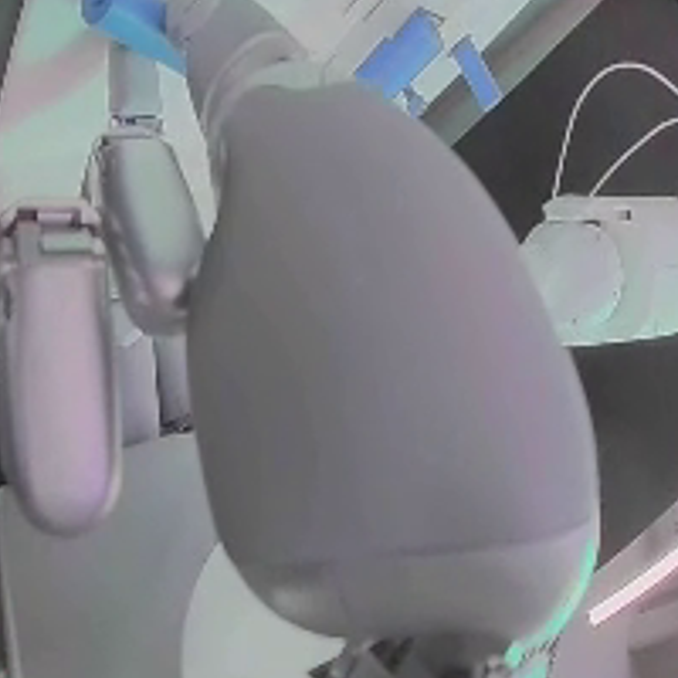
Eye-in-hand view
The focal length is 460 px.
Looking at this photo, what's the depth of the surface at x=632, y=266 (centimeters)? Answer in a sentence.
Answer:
The distance between the lens and the surface at x=632, y=266 is 40 cm.
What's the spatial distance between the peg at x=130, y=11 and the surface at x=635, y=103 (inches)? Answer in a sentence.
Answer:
The real-world distance between the peg at x=130, y=11 and the surface at x=635, y=103 is approximately 32 in.
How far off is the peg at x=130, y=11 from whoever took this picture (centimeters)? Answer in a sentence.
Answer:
Relative to the camera, the peg at x=130, y=11 sits at a depth of 9 cm.
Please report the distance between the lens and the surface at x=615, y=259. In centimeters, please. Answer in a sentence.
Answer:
Seen from the camera, the surface at x=615, y=259 lies at a depth of 40 cm.
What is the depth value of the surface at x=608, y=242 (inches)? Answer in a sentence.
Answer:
Seen from the camera, the surface at x=608, y=242 lies at a depth of 16 in.
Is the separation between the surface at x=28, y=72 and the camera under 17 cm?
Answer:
Yes.
